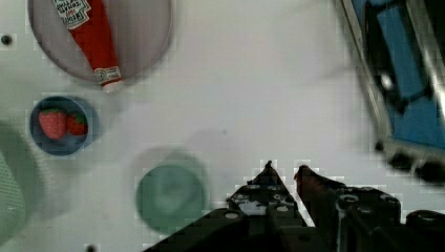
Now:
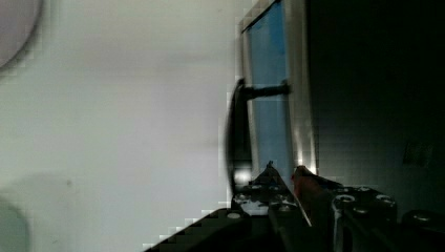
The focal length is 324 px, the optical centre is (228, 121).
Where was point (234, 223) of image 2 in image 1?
on the gripper
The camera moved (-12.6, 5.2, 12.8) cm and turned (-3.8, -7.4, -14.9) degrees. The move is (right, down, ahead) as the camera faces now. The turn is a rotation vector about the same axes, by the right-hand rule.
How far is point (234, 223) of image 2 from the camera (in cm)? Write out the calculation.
Match in image 1: it moves with the camera, so can't triangulate
Depth ≈ 10.1 cm
